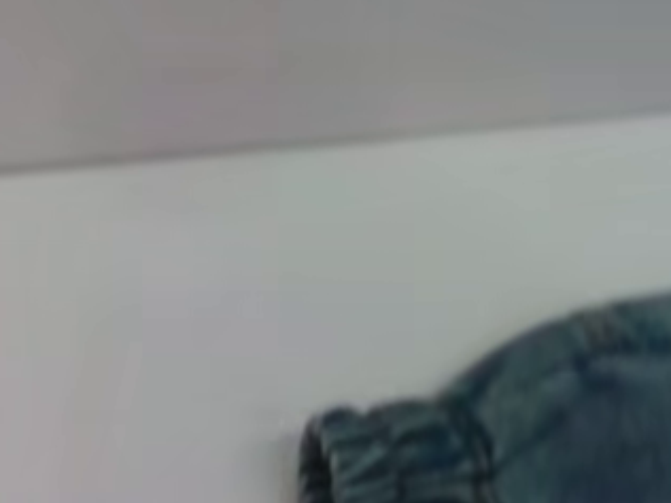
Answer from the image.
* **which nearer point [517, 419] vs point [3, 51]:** point [517, 419]
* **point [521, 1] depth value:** 43.8 centimetres
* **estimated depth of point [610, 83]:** 46.9 centimetres
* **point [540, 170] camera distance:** 43.8 centimetres
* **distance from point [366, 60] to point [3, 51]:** 12.3 centimetres
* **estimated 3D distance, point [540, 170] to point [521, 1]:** 5.8 centimetres
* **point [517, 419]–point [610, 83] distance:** 16.7 centimetres
